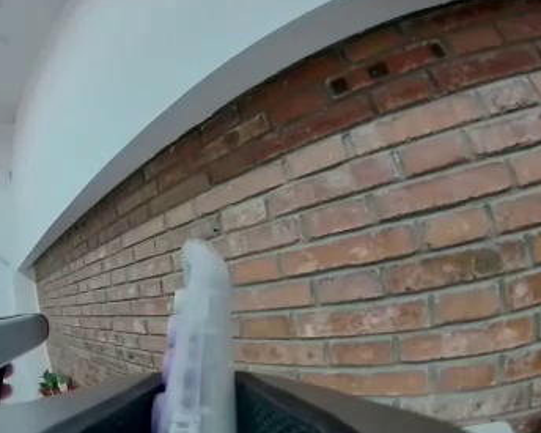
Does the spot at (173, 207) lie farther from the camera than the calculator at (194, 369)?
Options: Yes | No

Yes

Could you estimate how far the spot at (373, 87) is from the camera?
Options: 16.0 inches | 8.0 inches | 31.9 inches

16.0 inches

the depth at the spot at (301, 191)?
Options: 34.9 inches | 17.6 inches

17.6 inches

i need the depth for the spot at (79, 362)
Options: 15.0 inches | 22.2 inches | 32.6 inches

32.6 inches

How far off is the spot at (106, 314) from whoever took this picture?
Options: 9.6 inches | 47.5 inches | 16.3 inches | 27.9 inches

27.9 inches

